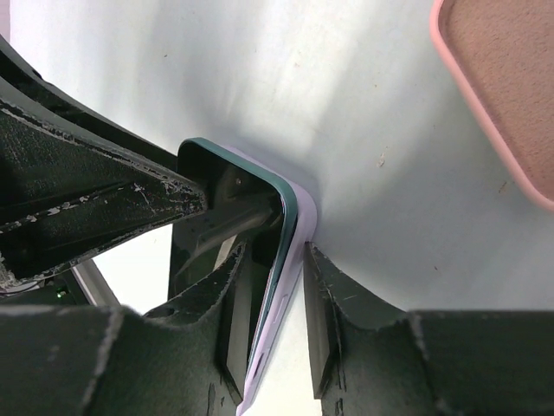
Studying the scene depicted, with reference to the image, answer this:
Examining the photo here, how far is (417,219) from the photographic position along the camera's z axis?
122 mm

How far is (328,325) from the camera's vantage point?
73 millimetres

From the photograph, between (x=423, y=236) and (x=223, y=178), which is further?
(x=223, y=178)

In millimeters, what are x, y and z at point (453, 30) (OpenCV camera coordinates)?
(53, -55, 102)

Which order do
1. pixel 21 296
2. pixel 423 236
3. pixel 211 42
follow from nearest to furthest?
1. pixel 423 236
2. pixel 211 42
3. pixel 21 296

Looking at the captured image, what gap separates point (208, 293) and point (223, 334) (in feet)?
0.06

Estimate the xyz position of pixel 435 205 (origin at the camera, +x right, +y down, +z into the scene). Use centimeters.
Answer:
(5.4, -0.2, 11.7)

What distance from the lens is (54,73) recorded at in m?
0.33

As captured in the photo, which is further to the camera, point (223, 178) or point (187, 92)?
point (187, 92)

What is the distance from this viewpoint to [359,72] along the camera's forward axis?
0.13 meters

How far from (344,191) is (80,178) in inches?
4.11

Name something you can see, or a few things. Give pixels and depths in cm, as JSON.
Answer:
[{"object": "case", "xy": [299, 217], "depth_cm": 13.9}]

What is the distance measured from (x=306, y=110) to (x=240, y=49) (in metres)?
0.05

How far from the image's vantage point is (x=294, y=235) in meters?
0.14

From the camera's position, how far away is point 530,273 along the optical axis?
102 millimetres

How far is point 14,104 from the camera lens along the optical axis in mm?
107

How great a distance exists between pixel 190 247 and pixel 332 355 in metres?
0.13

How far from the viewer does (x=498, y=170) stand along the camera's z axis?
0.340 feet
